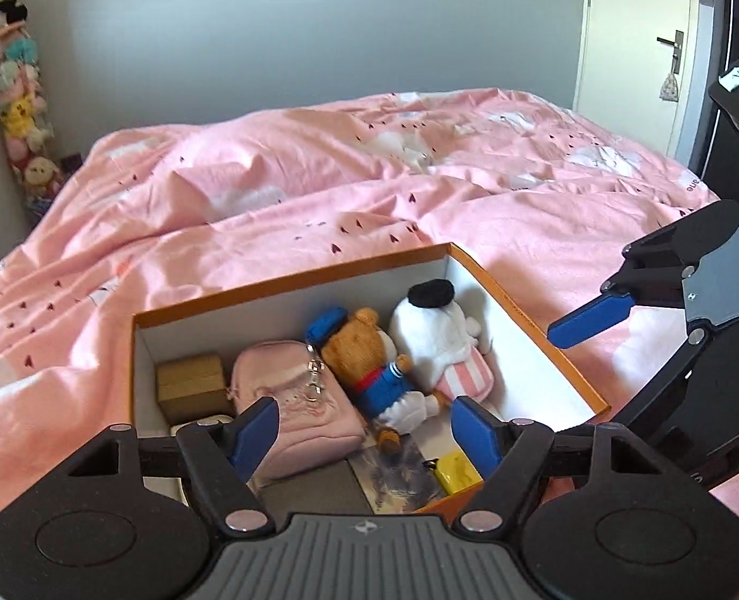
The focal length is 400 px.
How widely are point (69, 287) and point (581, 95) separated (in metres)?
2.79

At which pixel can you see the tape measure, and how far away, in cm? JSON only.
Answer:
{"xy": [458, 468], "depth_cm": 28.5}

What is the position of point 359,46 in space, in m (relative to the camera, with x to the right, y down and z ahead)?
(-0.046, -1.279, 1.726)

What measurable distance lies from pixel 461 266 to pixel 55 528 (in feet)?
1.19

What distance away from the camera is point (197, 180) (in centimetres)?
59.7

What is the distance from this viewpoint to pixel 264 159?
0.61 metres

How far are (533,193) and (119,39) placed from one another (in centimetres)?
196.1

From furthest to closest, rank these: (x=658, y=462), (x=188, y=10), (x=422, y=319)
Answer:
(x=188, y=10) → (x=422, y=319) → (x=658, y=462)

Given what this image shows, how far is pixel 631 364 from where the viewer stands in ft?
0.90

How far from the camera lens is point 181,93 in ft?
5.26

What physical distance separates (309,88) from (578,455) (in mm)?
2065

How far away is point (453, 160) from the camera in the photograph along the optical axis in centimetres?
80.5

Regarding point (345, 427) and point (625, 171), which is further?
point (625, 171)

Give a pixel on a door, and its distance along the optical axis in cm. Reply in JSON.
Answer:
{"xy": [632, 43], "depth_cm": 156.1}

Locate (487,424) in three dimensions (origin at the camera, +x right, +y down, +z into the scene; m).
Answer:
(0.034, 0.036, 0.108)

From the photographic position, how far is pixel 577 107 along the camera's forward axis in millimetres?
2180

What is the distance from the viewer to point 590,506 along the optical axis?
0.06m

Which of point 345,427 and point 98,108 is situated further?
point 98,108

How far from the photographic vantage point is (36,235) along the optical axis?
0.58 meters
